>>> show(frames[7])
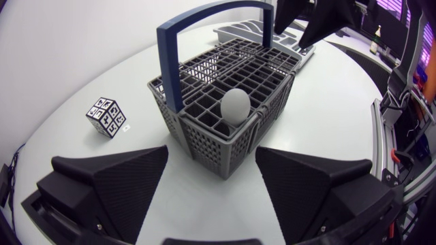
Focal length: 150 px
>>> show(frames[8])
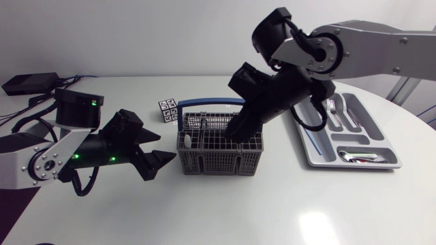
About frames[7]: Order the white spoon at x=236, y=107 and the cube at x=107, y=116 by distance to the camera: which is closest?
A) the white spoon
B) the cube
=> A
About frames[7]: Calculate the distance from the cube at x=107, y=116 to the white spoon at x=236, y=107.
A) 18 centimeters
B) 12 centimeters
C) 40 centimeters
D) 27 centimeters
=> D
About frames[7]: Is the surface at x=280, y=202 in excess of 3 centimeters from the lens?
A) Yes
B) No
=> A
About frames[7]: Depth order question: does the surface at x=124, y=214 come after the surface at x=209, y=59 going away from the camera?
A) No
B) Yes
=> A
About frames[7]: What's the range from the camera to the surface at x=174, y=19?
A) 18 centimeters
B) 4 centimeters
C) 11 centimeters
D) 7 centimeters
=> C
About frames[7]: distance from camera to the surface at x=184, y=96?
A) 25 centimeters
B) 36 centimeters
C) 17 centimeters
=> C
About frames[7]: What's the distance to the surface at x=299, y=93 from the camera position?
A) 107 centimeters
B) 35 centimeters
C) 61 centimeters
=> B
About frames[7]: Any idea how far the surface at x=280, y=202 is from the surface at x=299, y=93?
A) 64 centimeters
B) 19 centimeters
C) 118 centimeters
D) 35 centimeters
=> D
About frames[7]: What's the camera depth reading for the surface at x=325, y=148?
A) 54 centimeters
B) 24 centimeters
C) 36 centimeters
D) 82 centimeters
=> B
